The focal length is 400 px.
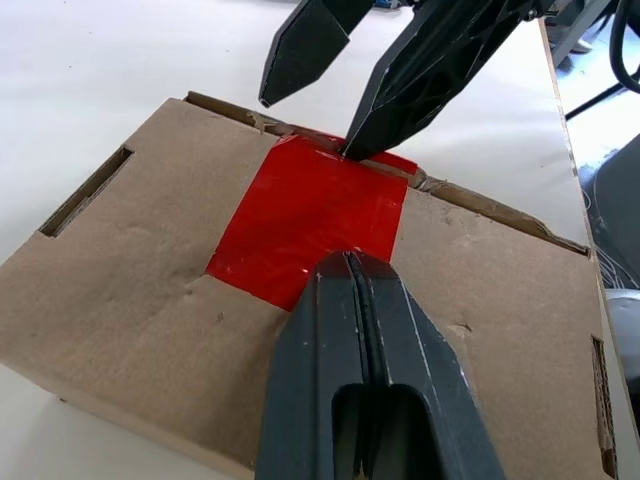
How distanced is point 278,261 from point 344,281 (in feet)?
0.094

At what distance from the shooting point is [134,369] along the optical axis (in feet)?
0.266

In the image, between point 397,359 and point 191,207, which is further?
point 191,207

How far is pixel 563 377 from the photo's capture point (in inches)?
3.70

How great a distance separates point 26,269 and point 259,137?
0.236 ft

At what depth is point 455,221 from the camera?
11.9cm

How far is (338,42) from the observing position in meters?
0.152

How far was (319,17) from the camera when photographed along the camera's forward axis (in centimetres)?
14.5

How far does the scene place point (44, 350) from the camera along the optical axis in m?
0.082

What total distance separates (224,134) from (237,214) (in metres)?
0.031

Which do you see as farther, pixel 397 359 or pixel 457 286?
pixel 457 286

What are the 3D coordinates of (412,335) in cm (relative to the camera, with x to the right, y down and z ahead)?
(1.5, 1.5, 6.5)

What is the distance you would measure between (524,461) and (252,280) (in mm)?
74

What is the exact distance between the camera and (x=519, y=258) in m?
0.114

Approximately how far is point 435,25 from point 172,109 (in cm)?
8.5

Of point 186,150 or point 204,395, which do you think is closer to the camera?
point 204,395

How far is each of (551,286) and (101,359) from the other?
0.377 feet

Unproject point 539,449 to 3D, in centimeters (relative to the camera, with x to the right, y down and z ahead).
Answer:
(4.8, 4.5, 8.5)

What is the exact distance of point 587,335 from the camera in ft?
0.337

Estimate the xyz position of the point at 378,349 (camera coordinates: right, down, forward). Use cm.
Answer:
(0.9, 1.7, 6.2)

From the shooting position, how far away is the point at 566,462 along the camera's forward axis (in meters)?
0.084
